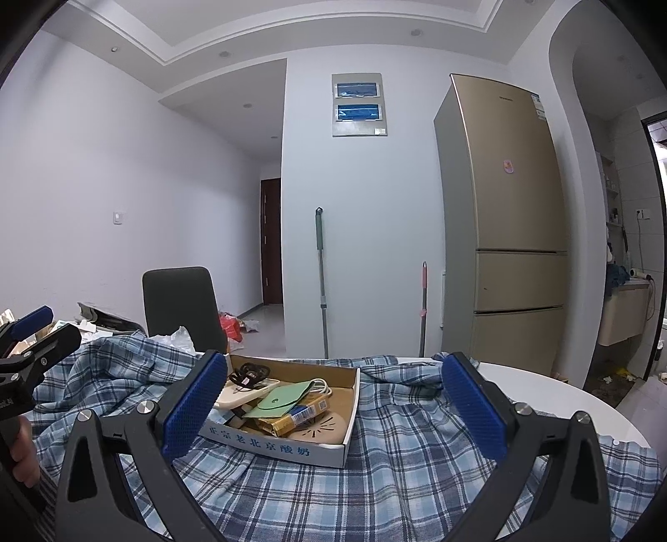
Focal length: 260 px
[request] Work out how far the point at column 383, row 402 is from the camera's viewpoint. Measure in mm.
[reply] That's 346 mm.
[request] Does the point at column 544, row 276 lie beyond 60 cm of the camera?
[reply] Yep.
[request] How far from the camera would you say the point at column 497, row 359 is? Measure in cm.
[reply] Roughly 91.2 cm from the viewpoint.
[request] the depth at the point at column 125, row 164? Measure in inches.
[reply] I'd estimate 53.2 in.
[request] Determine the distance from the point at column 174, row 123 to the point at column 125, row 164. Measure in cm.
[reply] ~79.4 cm
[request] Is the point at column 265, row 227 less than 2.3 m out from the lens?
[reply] Nope.
